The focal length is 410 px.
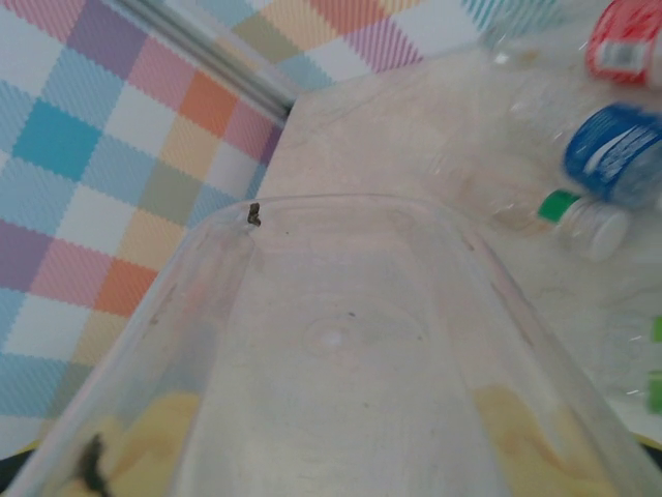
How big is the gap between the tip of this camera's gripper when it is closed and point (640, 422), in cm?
26.9

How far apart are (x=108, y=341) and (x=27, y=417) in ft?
0.475

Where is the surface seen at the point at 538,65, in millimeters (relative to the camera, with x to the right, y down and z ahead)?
(212, -184, 403)

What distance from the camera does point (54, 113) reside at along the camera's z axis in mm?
571

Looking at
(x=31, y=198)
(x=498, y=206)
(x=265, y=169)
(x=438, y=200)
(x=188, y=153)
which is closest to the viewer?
(x=498, y=206)

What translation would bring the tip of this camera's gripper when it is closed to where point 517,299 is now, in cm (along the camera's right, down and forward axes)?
(15.3, 0.5, 23.4)

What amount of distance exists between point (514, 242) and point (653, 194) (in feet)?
0.361

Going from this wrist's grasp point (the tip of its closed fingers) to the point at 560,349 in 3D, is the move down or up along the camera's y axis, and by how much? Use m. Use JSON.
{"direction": "down", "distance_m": 0.040}

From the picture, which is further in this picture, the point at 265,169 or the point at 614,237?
the point at 265,169

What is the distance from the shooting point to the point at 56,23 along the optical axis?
1.839 feet

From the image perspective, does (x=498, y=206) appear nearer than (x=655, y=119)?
No

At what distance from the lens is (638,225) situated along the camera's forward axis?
29.6 cm

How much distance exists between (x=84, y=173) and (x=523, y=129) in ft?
1.946

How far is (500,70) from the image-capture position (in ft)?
1.432

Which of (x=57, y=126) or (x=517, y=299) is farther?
(x=57, y=126)

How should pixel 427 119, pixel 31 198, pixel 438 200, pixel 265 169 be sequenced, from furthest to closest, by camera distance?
pixel 265 169 > pixel 31 198 > pixel 427 119 > pixel 438 200

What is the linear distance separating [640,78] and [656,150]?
83 millimetres

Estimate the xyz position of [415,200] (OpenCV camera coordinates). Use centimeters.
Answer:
(9.9, -5.5, 45.2)

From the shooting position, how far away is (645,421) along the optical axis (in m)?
0.256

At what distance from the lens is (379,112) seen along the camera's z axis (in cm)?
55.9

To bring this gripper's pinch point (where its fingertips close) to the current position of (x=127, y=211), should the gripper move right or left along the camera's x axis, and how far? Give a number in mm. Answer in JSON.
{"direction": "left", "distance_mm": 320}

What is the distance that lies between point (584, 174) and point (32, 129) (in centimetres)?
66.0

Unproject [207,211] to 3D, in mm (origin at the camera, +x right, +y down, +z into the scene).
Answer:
(-215, -69, 737)

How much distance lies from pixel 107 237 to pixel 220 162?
234 millimetres

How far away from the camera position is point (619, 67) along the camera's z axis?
30.5cm

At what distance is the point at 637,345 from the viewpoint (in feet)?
0.893

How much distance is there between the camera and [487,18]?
1.429 ft
